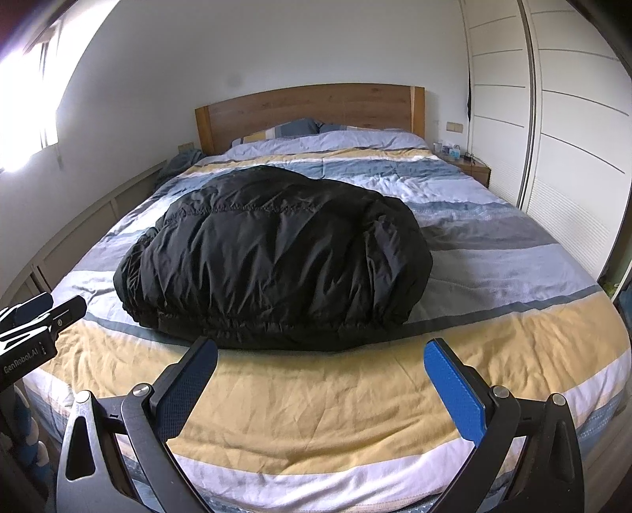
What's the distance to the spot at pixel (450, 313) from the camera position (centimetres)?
approximately 34.9 centimetres
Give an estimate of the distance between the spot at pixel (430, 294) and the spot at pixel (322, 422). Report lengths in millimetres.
approximately 272 millimetres
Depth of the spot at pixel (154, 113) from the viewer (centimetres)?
approximately 141.7 centimetres
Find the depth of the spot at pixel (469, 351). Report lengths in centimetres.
approximately 29.0 centimetres
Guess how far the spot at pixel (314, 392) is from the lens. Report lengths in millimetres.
approximately 272 millimetres
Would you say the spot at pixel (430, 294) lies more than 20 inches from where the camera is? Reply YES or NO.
NO
